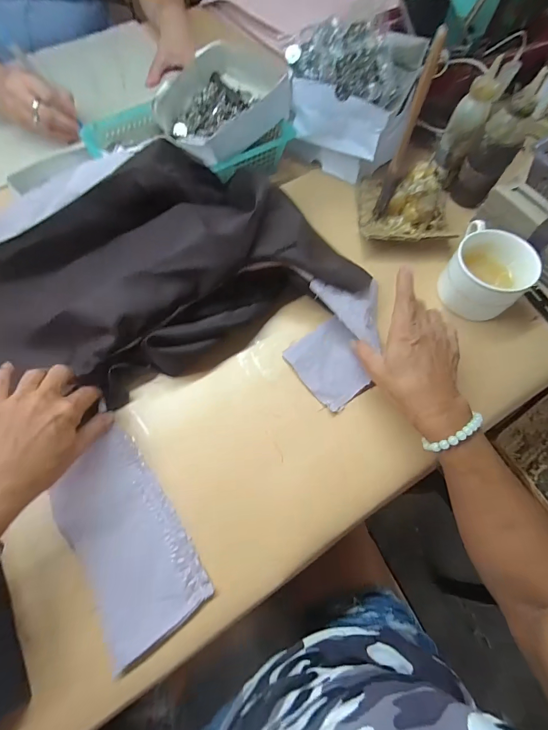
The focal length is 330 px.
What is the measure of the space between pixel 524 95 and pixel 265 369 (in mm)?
407

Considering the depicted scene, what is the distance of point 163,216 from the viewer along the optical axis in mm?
349

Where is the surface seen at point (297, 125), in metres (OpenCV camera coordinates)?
(0.031, -0.319, 0.445)

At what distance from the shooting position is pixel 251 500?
0.369m

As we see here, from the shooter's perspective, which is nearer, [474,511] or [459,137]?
[474,511]

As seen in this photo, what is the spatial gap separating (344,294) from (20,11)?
76.9 cm

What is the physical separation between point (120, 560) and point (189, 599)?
2.80 inches

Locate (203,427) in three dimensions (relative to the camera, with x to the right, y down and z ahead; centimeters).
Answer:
(-8.0, 7.1, 37.7)

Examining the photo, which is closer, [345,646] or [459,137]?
[345,646]

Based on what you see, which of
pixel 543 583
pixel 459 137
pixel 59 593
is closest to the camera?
pixel 543 583

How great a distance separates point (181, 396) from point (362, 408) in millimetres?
200

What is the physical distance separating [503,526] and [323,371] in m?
0.208

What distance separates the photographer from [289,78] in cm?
41.7

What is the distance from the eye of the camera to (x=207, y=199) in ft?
1.169

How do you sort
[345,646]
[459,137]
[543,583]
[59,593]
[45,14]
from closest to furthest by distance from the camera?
[543,583]
[59,593]
[345,646]
[459,137]
[45,14]

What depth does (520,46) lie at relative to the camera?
47.5cm

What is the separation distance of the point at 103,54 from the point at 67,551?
2.692 ft

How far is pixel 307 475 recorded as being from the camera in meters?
0.366

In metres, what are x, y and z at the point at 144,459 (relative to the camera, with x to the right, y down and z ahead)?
(-0.134, 0.098, 0.346)

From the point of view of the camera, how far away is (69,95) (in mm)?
483

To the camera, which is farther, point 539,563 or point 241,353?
point 241,353

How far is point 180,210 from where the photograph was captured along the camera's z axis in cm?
34.3

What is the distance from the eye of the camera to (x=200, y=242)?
326 mm
